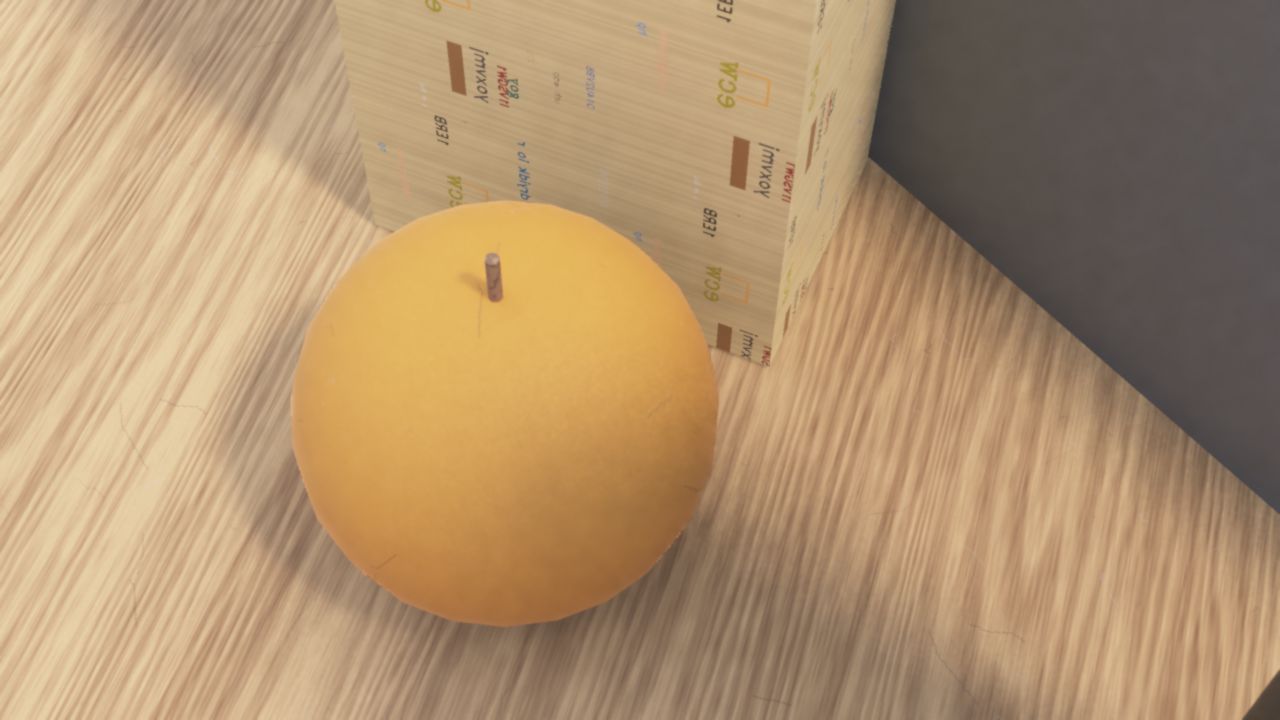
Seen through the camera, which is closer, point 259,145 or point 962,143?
point 962,143

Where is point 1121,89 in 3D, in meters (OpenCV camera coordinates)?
(0.087, -0.049, 0.318)

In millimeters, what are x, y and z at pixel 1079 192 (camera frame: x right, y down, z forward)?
(86, -33, 344)

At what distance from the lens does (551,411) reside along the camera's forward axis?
0.922 feet

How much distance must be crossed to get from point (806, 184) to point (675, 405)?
0.198 ft

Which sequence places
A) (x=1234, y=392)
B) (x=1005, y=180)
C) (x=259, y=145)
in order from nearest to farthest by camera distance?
(x=1234, y=392) → (x=1005, y=180) → (x=259, y=145)

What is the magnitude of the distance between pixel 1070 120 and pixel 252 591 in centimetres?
18.0

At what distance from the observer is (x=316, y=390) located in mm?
294

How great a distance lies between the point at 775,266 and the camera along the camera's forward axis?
0.337 metres

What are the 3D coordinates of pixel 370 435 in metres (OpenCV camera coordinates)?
(-0.044, 0.012, 0.285)

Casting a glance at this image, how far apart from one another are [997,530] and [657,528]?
0.082 m

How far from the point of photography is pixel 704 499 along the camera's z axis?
1.140ft

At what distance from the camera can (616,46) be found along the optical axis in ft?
1.006

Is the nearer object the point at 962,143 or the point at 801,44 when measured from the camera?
the point at 801,44

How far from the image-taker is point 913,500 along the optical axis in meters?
0.348

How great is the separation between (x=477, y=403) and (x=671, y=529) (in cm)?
4.5

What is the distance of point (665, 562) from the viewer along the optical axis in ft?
1.114

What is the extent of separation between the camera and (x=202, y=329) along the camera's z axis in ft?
1.212

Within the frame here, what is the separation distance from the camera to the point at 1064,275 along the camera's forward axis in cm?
36.2

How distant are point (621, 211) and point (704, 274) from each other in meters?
0.021

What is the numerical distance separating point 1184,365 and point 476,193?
0.146 m

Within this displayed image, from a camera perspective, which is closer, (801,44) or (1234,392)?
(801,44)

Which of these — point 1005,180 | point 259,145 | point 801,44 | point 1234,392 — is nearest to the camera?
point 801,44
